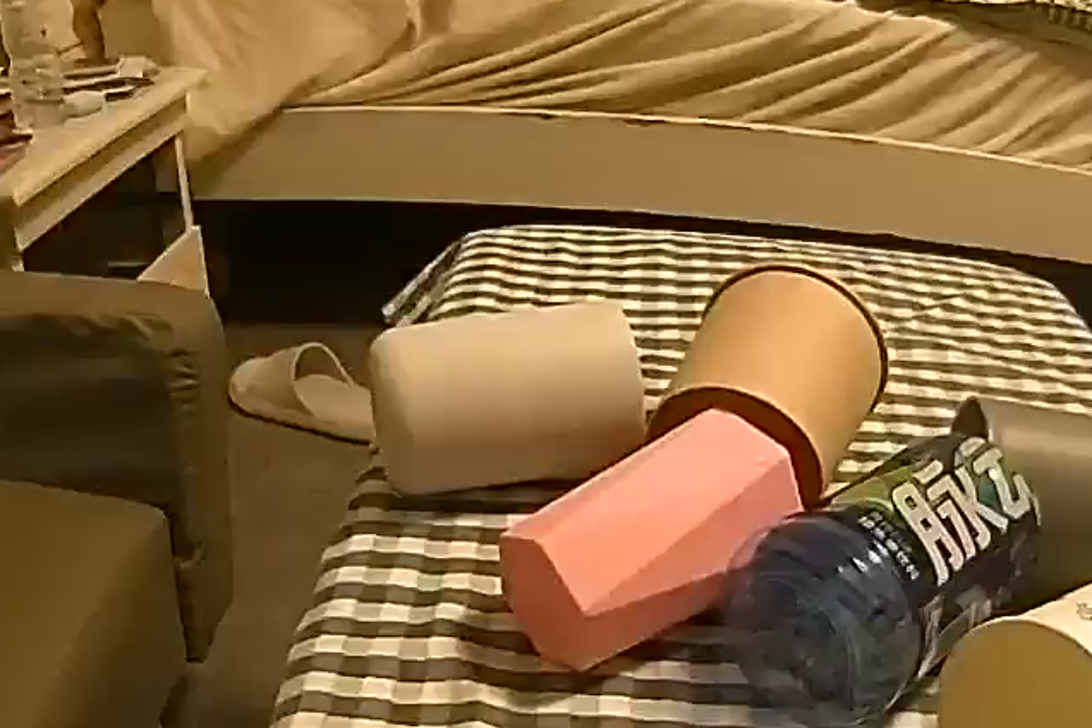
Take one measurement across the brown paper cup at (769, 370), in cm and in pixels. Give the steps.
True span ≈ 7.6 cm
Opposite edges: (696, 334), (865, 418)
Span in pixels = √((865 − 696)² + (418 − 334)²) = 189 px
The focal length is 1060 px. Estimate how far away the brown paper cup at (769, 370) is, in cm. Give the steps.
Depth = focal length × true span ÷ span in pixels = 1060 × 7.6 ÷ 189 = 42.6 cm
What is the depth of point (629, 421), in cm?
41.3
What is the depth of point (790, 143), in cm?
131.0
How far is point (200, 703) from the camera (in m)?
1.01
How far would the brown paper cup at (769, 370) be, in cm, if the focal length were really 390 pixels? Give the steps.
Depth = focal length × true span ÷ span in pixels = 390 × 7.6 ÷ 189 = 15.7 cm
